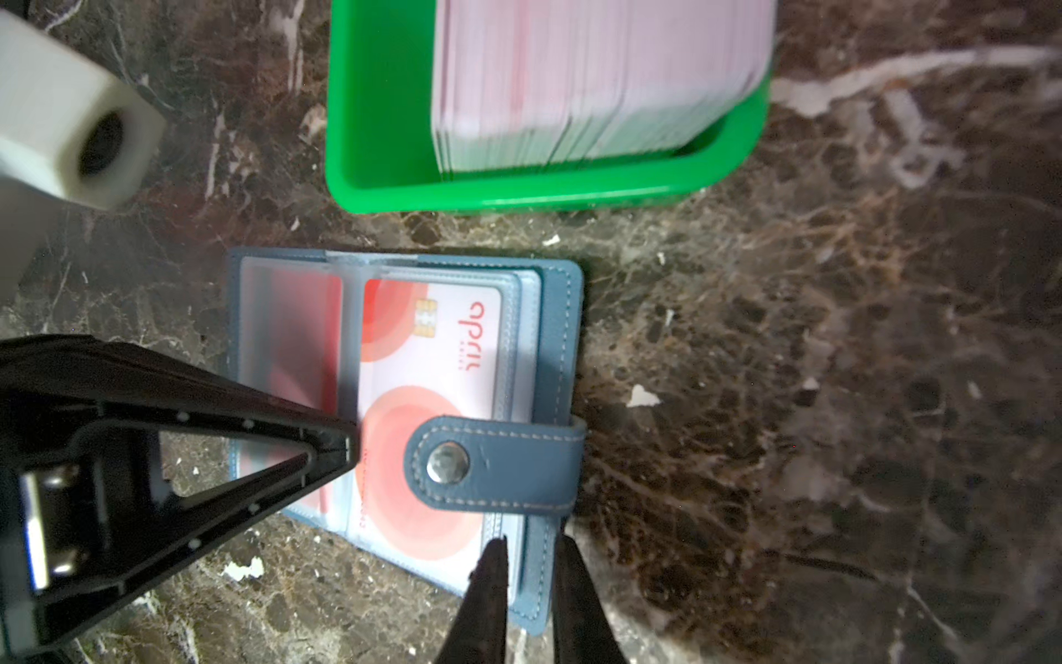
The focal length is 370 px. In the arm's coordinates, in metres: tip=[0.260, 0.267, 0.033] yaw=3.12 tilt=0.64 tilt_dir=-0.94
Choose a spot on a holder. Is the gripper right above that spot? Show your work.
Holder: at (556, 345)
Spot straight below the gripper: (540, 540)
Offset right in the picture ~ 0.004 m
Offset up in the picture ~ 0.050 m
Picture right, in the arm's axes = (cos(yaw), sin(yaw)) = (cos(3.12), sin(3.12)) = (-1.000, 0.022)
Picture up, in the arm's axes = (-sin(yaw), cos(yaw)) = (-0.022, -1.000)
Move = offset right * picture right + offset up * picture up = 0.004 * (-1.000, 0.022) + 0.050 * (-0.022, -1.000) = (-0.005, -0.050) m
Goal = tip + move = (0.260, 0.267) + (-0.005, -0.050) = (0.255, 0.217) m
Length of the move = sqrt((-0.005)**2 + (-0.050)**2) = 0.050 m
Lined up (within 0.02 m)? 0.050 >= 0.02, so no
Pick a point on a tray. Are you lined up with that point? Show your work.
Tray: at (374, 115)
Spot straight below the gripper: (540, 540)
Offset right in the picture ~ -0.036 m
Offset up in the picture ~ 0.105 m
Picture right, in the arm's axes = (cos(yaw), sin(yaw)) = (cos(3.12), sin(3.12)) = (-1.000, 0.022)
Picture up, in the arm's axes = (-sin(yaw), cos(yaw)) = (-0.022, -1.000)
Move = offset right * picture right + offset up * picture up = -0.036 * (-1.000, 0.022) + 0.105 * (-0.022, -1.000) = (0.034, -0.106) m
Goal = tip + move = (0.260, 0.267) + (0.034, -0.106) = (0.294, 0.161) m
Length of the move = sqrt(0.034**2 + (-0.106)**2) = 0.111 m
Lined up (within 0.02 m)? 0.111 >= 0.02, so no
